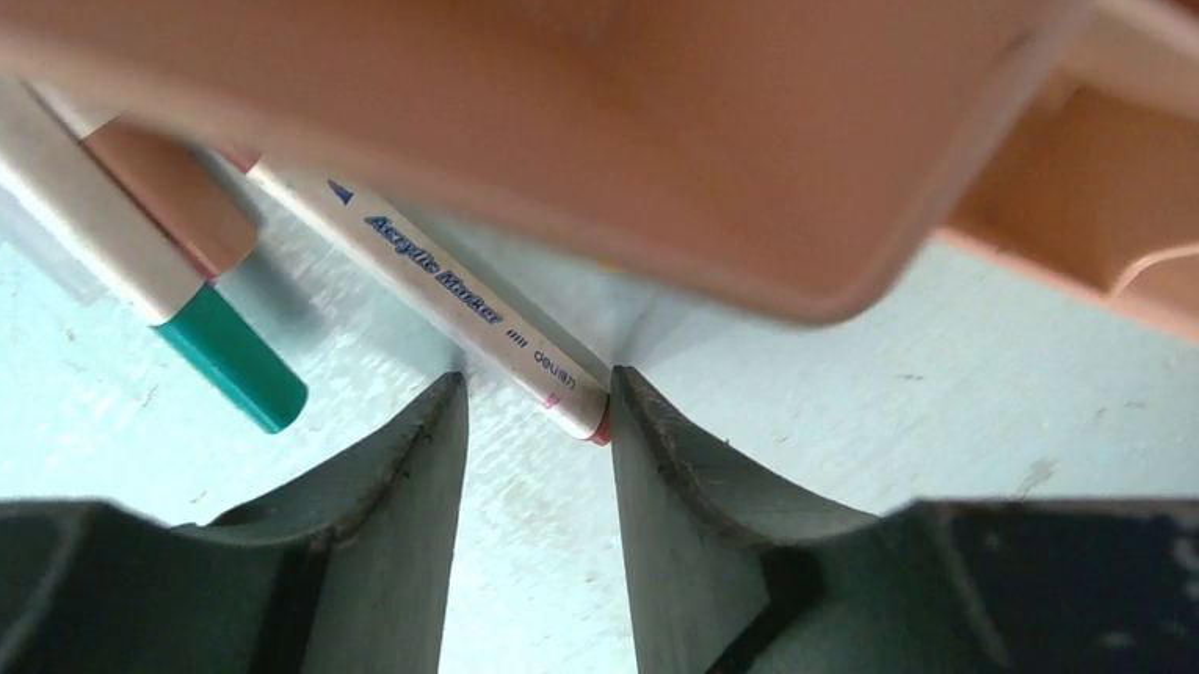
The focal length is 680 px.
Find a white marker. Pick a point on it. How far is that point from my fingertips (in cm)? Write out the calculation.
Where the fingertips would meet: at (530, 380), depth ≈ 14.9 cm
White marker: at (347, 212), depth ≈ 12.3 cm
Forward = object depth − fingertip depth = 12.3 − 14.9 = -2.6 cm
Right of the fingertips ≈ -3.3 cm
Down from the fingertips ≈ -3.4 cm
Distance = √(forward² + right² + down²) = √((-2.6)² + (-3.3)² + (-3.4)²) = 5.4 cm
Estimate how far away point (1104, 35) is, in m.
0.074
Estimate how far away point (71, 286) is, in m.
0.128
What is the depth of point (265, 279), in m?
0.134
